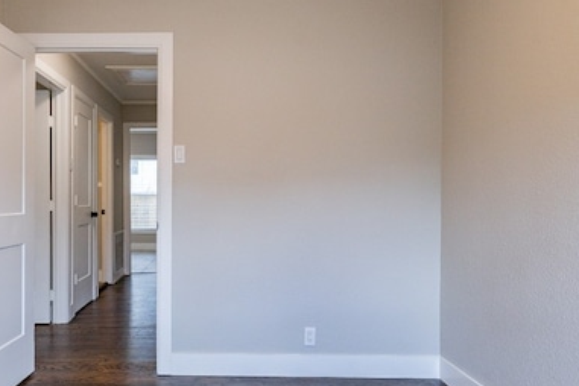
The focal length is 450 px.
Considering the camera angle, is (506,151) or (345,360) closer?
(506,151)

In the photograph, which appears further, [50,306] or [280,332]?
[50,306]

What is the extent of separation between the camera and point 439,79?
9.63 feet

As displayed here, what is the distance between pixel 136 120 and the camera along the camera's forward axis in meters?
6.01

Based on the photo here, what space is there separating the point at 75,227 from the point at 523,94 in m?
3.49

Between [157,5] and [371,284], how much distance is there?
2.16 meters

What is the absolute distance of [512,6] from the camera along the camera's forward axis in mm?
2329

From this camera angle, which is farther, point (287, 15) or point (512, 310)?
point (287, 15)

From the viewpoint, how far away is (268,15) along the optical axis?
9.10ft

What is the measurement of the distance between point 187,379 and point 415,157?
6.35 feet

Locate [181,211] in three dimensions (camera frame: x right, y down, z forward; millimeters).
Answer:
(-669, 118, 2685)

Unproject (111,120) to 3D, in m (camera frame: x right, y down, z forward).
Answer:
(-2.23, -0.90, 5.35)

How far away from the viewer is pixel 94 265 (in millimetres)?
4555

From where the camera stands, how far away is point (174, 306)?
8.80ft

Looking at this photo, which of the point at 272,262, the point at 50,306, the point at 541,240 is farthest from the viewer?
the point at 50,306

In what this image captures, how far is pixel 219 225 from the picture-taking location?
2727 mm

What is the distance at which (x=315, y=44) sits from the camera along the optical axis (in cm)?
282

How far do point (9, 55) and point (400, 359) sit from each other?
290 centimetres

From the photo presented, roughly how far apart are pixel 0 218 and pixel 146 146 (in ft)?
24.6

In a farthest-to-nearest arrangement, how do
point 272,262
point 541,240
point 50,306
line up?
point 50,306 > point 272,262 > point 541,240

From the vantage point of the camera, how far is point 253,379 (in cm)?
272

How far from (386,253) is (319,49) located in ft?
4.30

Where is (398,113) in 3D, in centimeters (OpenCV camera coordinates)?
(64, -48, 290)
